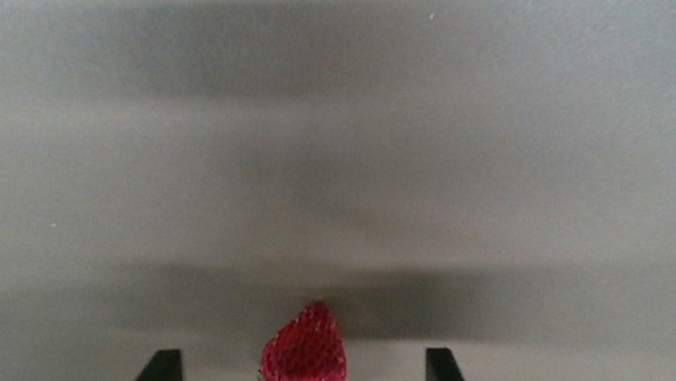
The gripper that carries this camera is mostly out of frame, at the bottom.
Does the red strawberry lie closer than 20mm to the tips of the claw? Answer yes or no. Yes
